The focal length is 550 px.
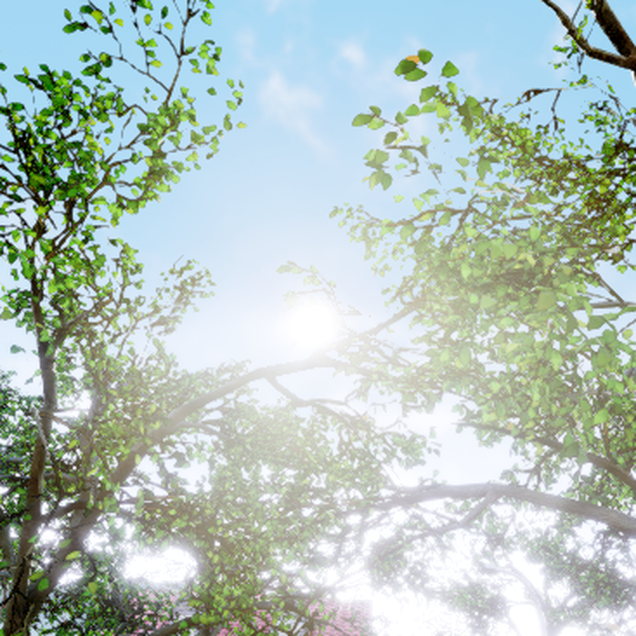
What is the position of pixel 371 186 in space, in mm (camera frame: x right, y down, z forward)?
(386, -887, 3834)

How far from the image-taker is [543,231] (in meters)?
9.90

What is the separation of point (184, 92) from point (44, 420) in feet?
18.4

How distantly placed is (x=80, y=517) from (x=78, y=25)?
27.5 ft

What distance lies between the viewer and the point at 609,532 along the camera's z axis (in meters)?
6.77

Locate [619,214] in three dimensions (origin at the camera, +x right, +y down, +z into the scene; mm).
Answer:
(4777, -1611, 8521)

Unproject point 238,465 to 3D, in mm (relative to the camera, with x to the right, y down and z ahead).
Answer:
(-1809, 3495, 12966)

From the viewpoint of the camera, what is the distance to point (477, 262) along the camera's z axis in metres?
8.30

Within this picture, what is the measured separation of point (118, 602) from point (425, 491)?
744 cm

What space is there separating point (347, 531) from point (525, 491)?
249 cm

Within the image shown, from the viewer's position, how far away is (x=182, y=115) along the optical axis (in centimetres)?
623

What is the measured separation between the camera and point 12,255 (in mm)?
5559

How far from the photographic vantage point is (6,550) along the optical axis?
1064 cm

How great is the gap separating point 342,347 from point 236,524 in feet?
15.3

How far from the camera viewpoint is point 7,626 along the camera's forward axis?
9.64m

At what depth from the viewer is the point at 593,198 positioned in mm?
7927

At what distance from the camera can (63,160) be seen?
7.33m
